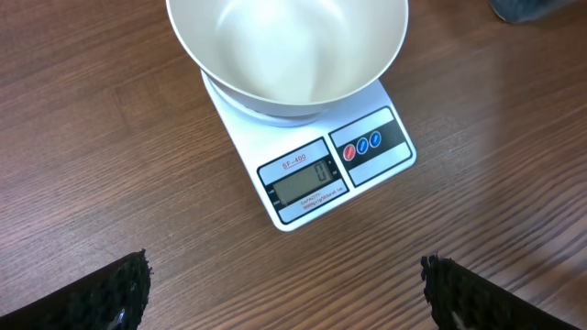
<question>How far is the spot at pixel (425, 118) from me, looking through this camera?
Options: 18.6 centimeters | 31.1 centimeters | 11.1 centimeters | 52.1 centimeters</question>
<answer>31.1 centimeters</answer>
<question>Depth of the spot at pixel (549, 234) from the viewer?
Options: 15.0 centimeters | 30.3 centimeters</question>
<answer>30.3 centimeters</answer>
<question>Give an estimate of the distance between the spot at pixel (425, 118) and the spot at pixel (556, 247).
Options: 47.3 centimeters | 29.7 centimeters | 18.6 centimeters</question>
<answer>18.6 centimeters</answer>
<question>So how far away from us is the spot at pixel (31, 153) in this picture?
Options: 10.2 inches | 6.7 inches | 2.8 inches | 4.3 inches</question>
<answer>10.2 inches</answer>
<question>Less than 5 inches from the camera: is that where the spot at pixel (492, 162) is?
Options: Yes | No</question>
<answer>No</answer>
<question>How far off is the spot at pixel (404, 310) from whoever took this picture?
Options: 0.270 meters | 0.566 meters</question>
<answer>0.270 meters</answer>
